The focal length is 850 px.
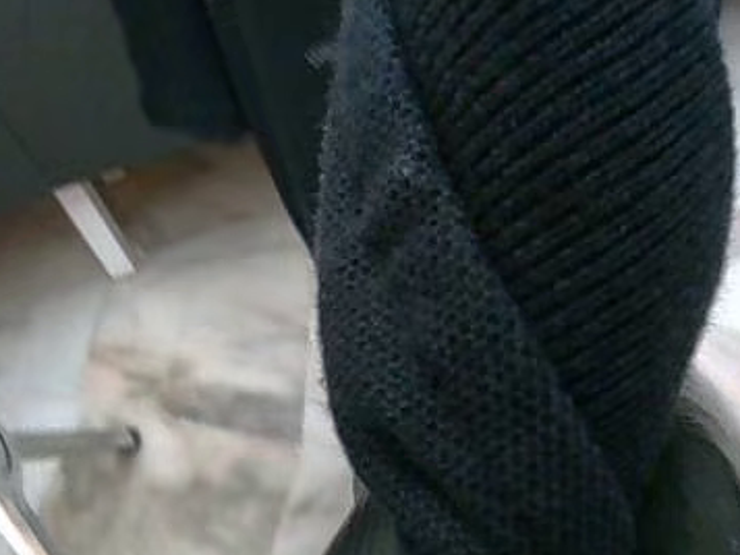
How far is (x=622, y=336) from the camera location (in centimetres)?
5.8

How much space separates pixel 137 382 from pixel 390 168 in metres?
1.021

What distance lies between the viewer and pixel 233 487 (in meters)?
0.901

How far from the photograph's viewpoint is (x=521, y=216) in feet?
0.190

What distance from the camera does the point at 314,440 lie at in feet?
3.011

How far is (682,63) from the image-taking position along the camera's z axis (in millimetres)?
59

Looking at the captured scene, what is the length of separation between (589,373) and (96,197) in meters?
1.096

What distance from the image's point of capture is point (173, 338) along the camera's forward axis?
1070 mm

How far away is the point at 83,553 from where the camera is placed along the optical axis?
891 mm

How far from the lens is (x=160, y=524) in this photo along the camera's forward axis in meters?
0.892

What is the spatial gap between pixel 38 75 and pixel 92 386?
0.361 metres

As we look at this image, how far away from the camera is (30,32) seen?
0.876 m

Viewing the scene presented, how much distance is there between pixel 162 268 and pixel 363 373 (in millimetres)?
1134

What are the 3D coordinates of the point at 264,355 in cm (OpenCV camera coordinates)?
(-12.3, 9.4, 101.7)

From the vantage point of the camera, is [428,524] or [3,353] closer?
[428,524]

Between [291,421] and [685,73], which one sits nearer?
[685,73]

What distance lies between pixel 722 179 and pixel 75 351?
1.110 metres

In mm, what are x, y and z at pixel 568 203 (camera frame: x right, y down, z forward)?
(14, -5, 58)

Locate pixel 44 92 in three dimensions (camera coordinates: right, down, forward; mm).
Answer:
(-324, -184, 914)

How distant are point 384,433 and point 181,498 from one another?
89.9 cm
